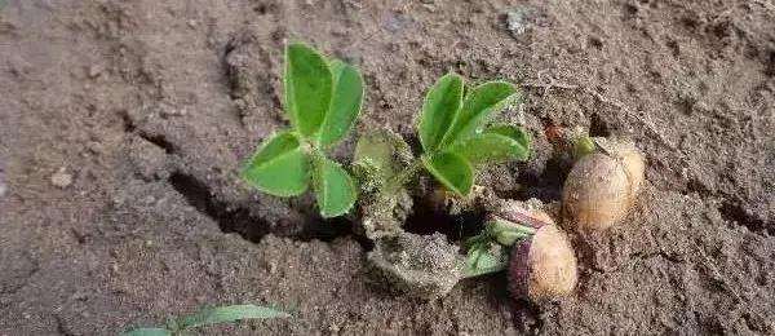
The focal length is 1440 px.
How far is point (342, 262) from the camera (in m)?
0.286
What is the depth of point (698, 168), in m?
0.294
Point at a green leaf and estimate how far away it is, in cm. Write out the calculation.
Position in the image: (227, 315)
Opposite edges: (175, 322), (288, 314)
Span in the image = √((288 − 175)² + (322 − 314)²) = 113 px
Real span ≈ 2.1 cm
Depth = focal length × real span ÷ span in the image = 1440 × 2.1 ÷ 113 = 26.8 cm
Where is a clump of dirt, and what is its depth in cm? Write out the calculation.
Position in the image: (419, 264)
Opposite edges: (368, 253), (460, 272)
Span in the image = √((460 − 368)² + (272 − 253)²) = 94 px
Real span ≈ 1.8 cm
Depth = focal length × real span ÷ span in the image = 1440 × 1.8 ÷ 94 = 27.6 cm
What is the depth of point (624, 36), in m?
0.318
